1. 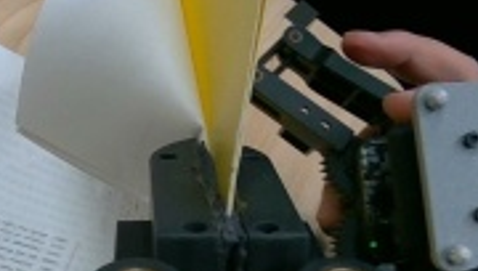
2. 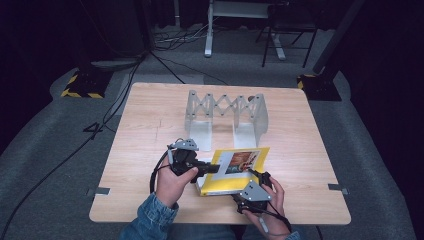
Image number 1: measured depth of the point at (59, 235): 24.0 cm
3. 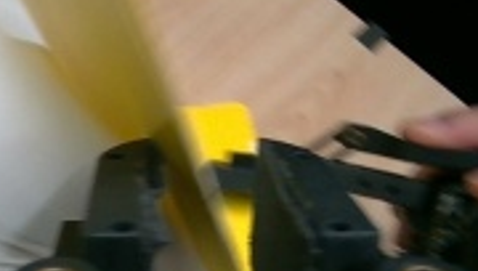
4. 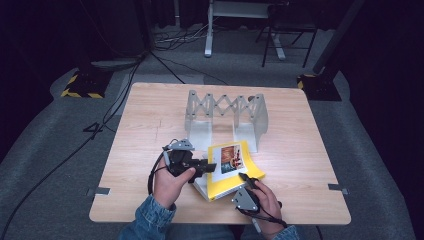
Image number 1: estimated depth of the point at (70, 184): 26.1 cm
